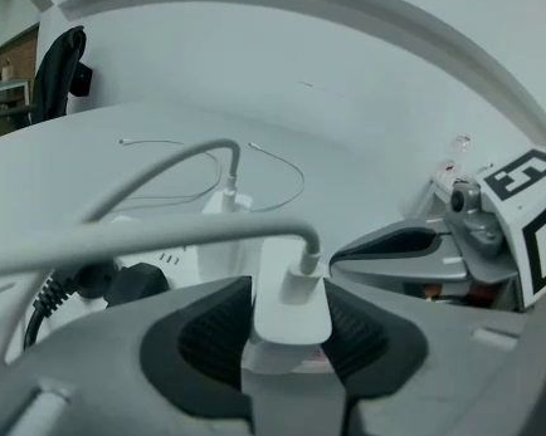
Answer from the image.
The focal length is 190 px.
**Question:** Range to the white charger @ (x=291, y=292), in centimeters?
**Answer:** 8.3 centimeters or so.

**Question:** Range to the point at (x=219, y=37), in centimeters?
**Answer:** 75.6 centimeters or so.

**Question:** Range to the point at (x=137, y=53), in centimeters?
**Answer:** 87.2 centimeters or so.

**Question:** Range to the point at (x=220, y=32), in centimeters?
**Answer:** 73.8 centimeters or so.

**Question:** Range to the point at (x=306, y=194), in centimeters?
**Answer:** 36.8 centimeters or so.

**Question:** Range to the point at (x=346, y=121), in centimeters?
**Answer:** 87.2 centimeters or so.

